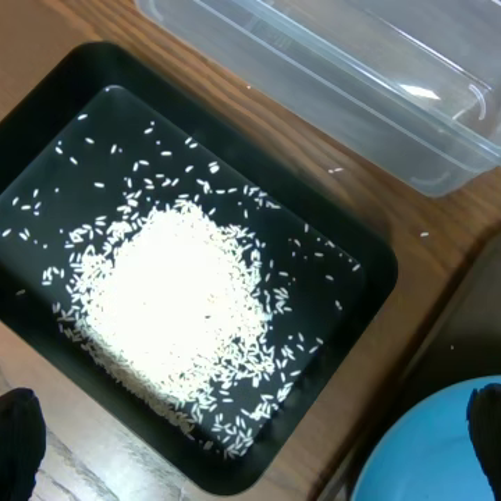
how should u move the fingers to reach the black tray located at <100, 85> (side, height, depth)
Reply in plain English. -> It needs 11.7 cm left, 3.5 cm up and 29.1 cm forward.
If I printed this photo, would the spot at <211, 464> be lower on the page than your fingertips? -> Yes.
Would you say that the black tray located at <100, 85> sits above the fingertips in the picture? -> Yes.
